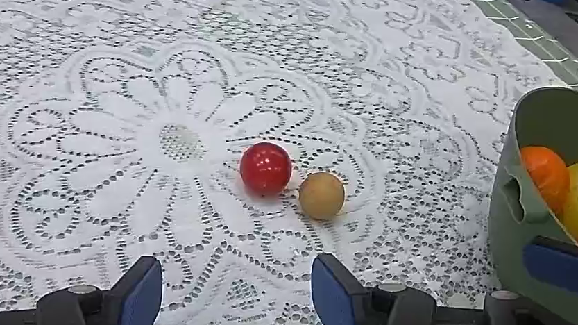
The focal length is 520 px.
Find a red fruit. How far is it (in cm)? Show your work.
Location: (266, 164)
Edge pixels: (265, 142), (265, 196)
Apparent size = 196 - 142 = 54 px
Real size ≈ 3.0 cm
Depth = focal length * real size / apparent size = 520 * 3.0 / 54 = 28.9 cm
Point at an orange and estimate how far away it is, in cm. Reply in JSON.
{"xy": [547, 170], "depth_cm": 24.6}
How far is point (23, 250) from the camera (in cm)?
24.4
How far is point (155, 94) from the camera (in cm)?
35.4
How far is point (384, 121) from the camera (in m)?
0.375
